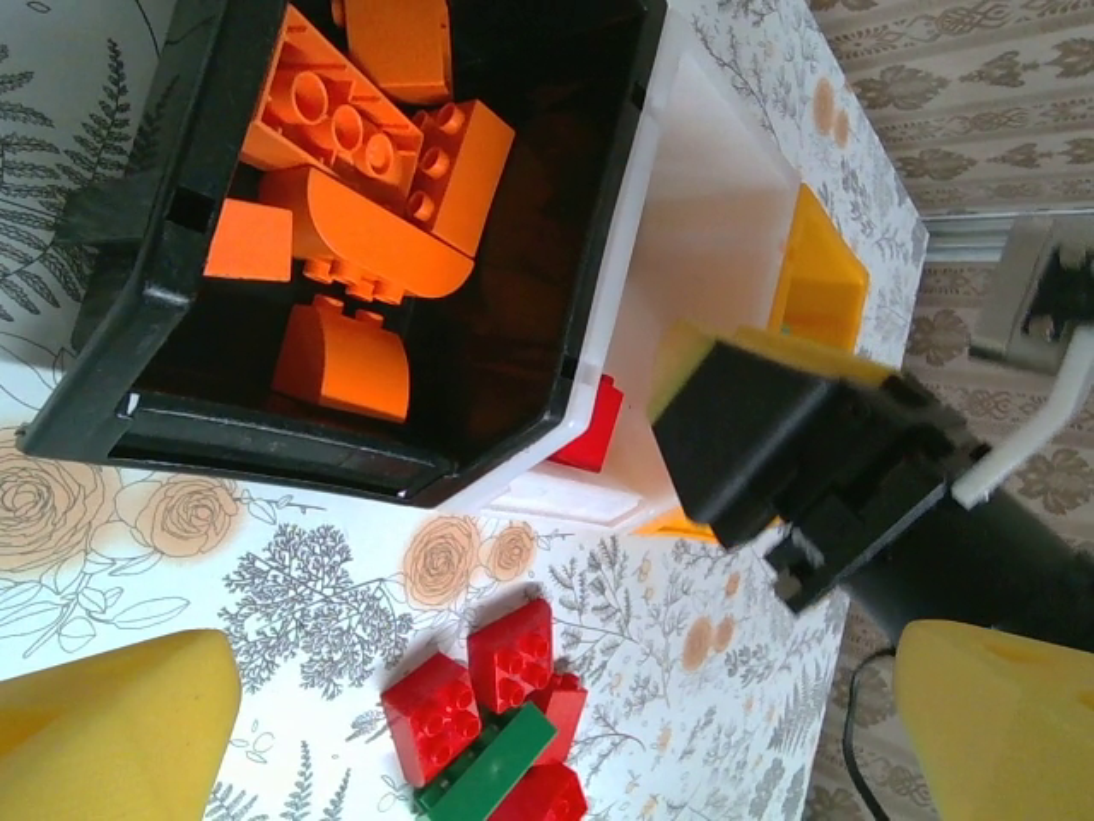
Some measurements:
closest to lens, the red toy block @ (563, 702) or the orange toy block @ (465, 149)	orange toy block
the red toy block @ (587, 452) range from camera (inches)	11.3
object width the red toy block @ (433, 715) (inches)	1.5
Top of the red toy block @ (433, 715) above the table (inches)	0.9
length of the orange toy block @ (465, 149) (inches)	1.8
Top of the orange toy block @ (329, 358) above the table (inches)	1.3
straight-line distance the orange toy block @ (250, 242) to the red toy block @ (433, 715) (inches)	7.4
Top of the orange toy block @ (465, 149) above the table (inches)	1.4
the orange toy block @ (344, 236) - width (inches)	1.0
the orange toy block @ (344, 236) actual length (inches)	2.4
